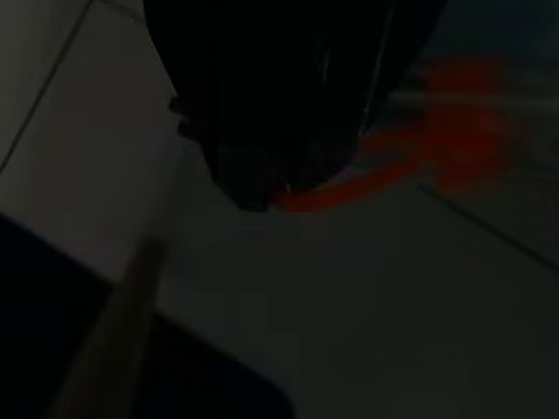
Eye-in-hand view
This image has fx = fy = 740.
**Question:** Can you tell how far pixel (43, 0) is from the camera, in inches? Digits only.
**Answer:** 28.5

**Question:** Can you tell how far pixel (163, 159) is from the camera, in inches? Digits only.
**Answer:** 28.4

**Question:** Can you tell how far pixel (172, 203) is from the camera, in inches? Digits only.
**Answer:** 28.4

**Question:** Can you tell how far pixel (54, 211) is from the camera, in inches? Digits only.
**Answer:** 28.6

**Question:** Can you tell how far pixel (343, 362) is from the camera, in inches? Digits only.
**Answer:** 28.2

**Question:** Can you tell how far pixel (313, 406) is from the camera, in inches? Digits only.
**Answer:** 28.3

